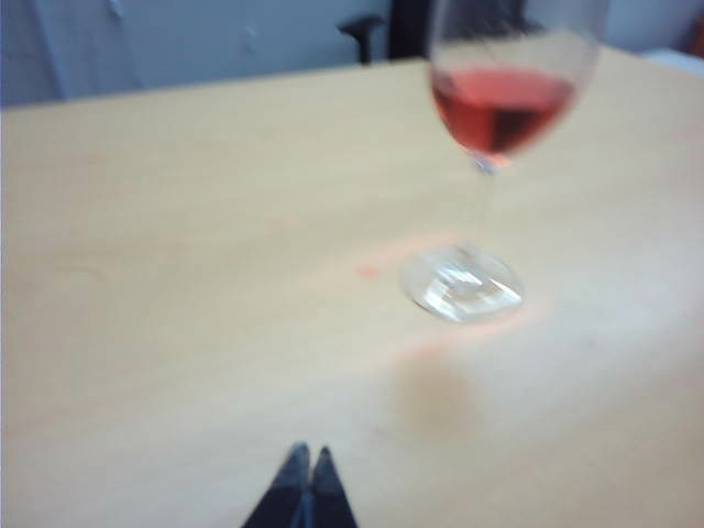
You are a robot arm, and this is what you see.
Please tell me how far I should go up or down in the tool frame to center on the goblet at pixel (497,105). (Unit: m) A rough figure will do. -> up 0.04 meters
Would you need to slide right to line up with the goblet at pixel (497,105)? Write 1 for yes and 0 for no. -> 1
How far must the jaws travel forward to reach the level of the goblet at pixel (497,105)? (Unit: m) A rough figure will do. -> ~0.15 meters
